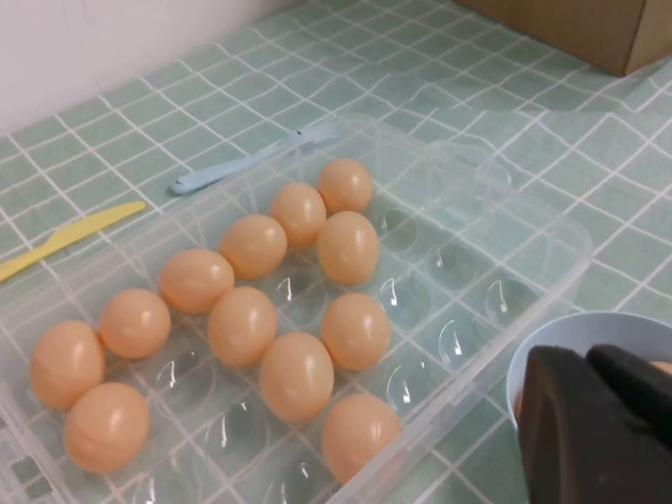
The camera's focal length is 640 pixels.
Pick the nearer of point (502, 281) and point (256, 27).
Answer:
point (502, 281)
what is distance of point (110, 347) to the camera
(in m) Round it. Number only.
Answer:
0.40
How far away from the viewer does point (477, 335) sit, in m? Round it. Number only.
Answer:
0.40
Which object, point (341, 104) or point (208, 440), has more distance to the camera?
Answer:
point (341, 104)
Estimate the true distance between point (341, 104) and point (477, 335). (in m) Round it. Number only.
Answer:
0.31
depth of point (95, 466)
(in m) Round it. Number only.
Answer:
0.33
